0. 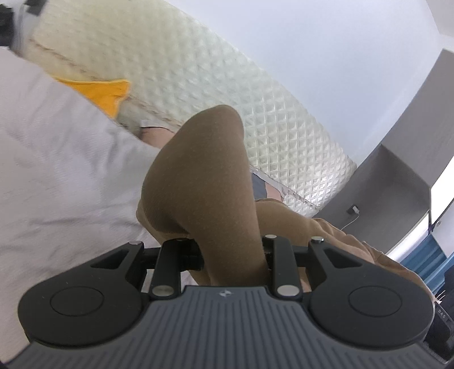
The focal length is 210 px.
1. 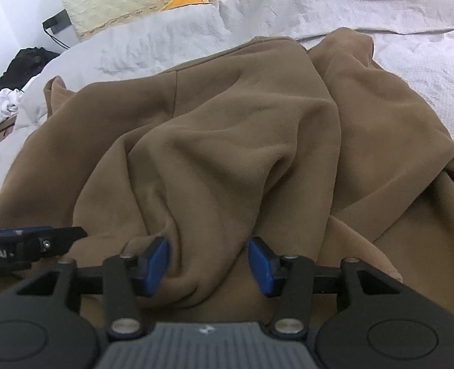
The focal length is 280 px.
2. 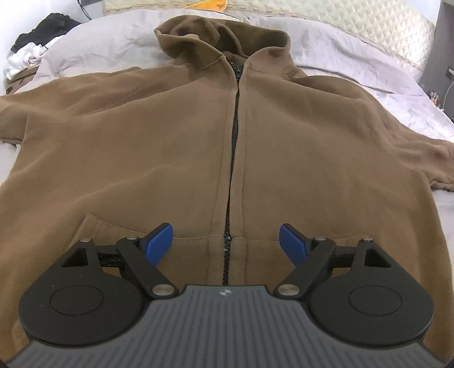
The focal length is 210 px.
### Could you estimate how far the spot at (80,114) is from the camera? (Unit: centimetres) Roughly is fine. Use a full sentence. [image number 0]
The camera sees the spot at (80,114) at a depth of 50 centimetres.

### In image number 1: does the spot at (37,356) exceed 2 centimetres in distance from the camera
Yes.

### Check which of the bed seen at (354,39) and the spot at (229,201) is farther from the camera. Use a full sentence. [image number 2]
Comparing the bed seen at (354,39) with the spot at (229,201), the object at greater depth is the bed seen at (354,39).

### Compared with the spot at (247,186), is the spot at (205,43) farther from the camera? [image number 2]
Yes.

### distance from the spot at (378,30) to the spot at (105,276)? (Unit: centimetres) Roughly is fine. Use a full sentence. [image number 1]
The spot at (378,30) and the spot at (105,276) sit about 68 centimetres from each other.

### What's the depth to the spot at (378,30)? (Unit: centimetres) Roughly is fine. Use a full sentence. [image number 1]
The estimated depth of the spot at (378,30) from the camera is 49 centimetres.

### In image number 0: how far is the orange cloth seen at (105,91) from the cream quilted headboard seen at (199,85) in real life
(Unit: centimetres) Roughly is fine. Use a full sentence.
A string stretched from the cream quilted headboard seen at (199,85) to the orange cloth seen at (105,91) would measure 37 centimetres.

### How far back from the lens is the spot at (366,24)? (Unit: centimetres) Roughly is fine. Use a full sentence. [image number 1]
The camera sees the spot at (366,24) at a depth of 50 centimetres.

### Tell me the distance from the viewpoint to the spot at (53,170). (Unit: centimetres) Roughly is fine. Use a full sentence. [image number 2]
From where the picture was taken, the spot at (53,170) is about 20 centimetres away.

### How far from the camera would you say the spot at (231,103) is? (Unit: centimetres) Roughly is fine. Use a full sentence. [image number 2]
Looking through the camera, the spot at (231,103) is about 31 centimetres away.

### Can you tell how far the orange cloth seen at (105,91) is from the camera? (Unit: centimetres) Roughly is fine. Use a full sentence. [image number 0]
Measured from the camera, the orange cloth seen at (105,91) is 64 centimetres away.

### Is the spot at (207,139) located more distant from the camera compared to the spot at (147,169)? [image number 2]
Yes.

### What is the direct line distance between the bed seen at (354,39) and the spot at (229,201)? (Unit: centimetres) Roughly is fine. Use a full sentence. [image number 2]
The bed seen at (354,39) and the spot at (229,201) are 78 centimetres apart.

